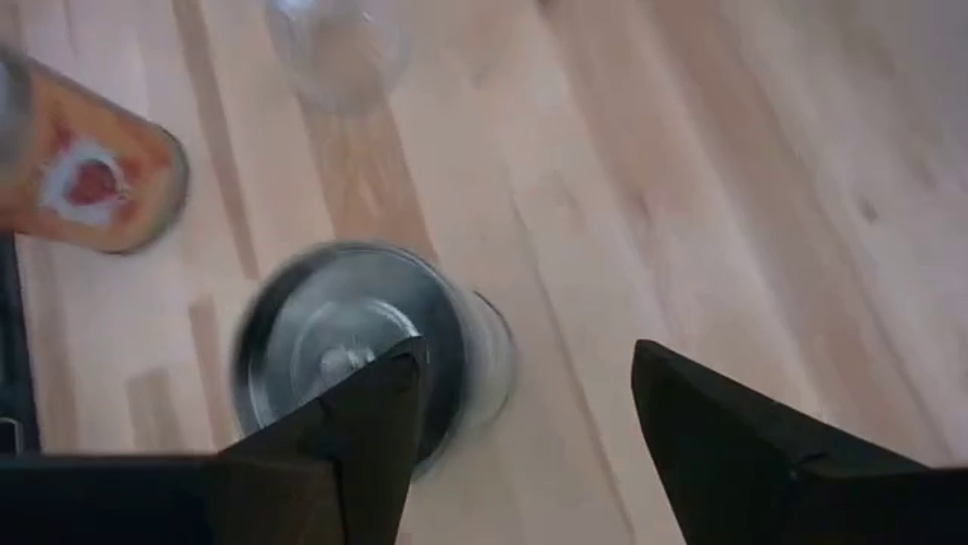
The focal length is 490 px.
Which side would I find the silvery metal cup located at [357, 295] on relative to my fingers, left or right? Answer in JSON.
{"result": "left"}
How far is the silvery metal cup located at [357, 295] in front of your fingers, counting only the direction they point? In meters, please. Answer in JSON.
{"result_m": 0.036}
